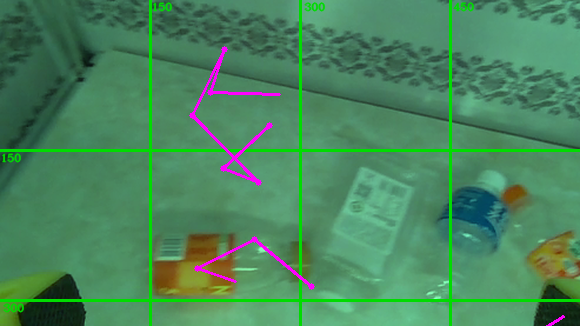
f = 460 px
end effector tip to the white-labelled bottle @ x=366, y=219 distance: 15.2 inches.
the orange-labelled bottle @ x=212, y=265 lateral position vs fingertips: 3.4 inches left.
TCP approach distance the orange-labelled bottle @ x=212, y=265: 10.3 inches.
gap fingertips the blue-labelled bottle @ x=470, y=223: 16.2 inches.
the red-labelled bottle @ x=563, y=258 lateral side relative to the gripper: Right.
